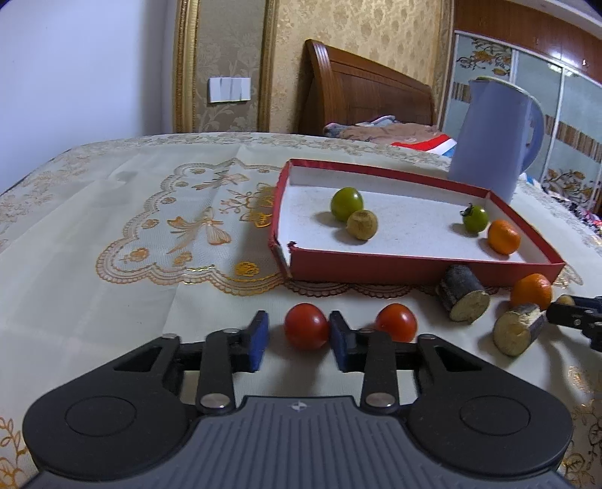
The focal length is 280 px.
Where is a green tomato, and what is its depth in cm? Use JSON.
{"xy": [348, 201], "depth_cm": 26.8}
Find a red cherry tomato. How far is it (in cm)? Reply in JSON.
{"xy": [306, 325], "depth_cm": 14.9}
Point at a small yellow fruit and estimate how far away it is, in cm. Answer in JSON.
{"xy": [362, 223], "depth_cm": 24.7}
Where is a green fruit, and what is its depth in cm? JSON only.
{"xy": [475, 219], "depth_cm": 28.2}
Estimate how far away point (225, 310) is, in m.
0.175
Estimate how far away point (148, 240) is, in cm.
22.9
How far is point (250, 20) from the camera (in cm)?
74.1
